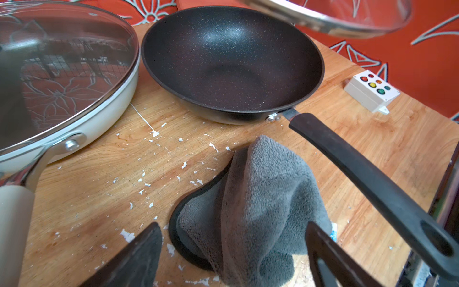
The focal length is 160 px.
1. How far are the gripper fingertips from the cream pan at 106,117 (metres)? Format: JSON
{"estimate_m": 0.206}
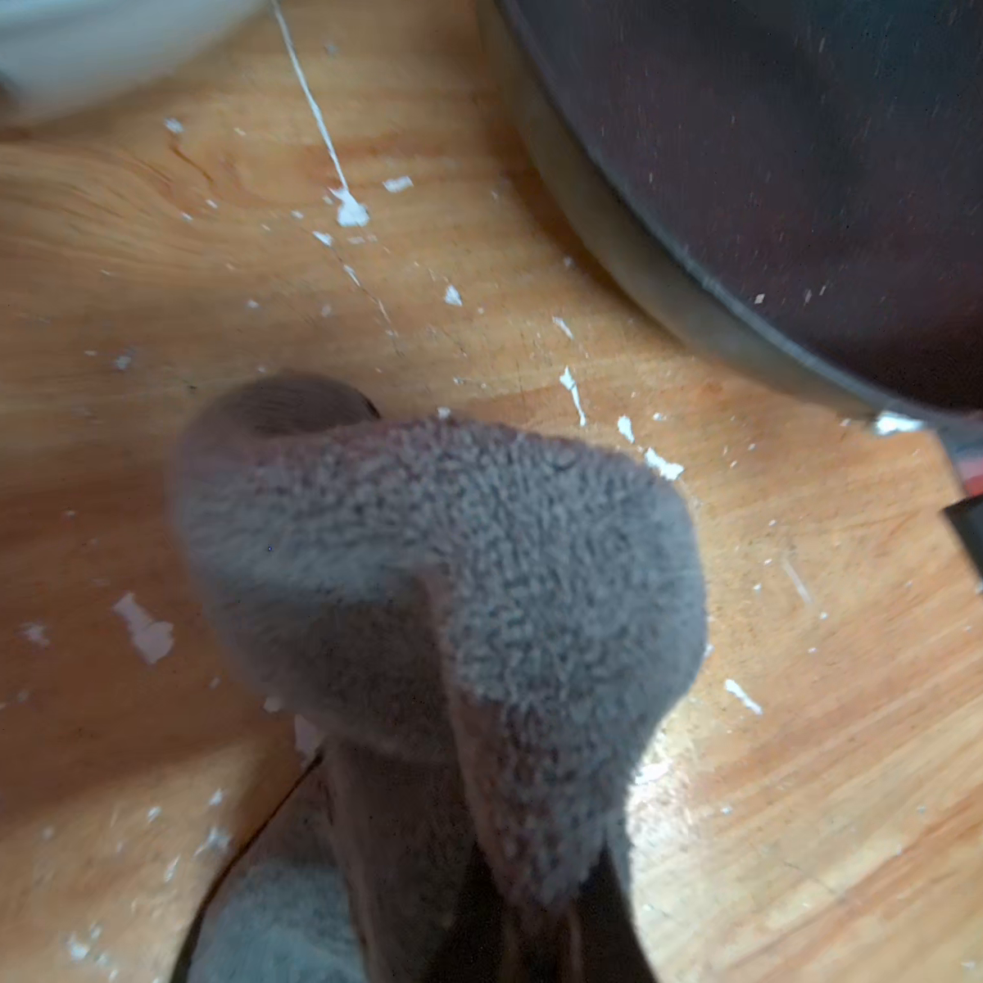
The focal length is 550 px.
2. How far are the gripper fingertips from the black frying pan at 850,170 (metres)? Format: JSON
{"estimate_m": 0.311}
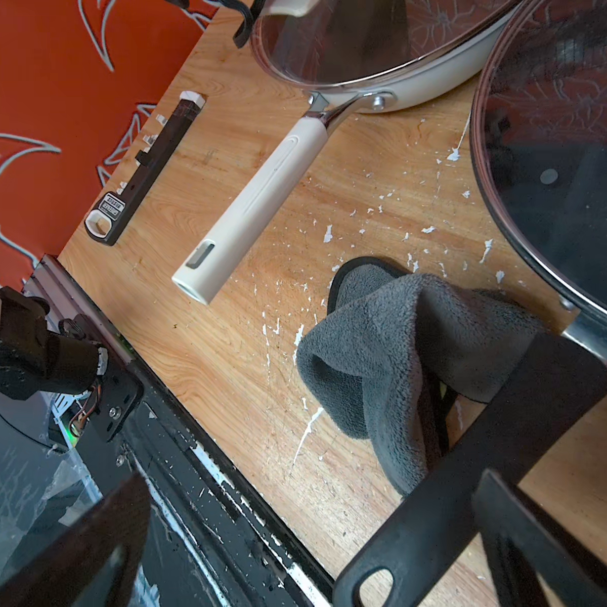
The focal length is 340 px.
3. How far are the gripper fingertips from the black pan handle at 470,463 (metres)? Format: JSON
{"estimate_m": 0.096}
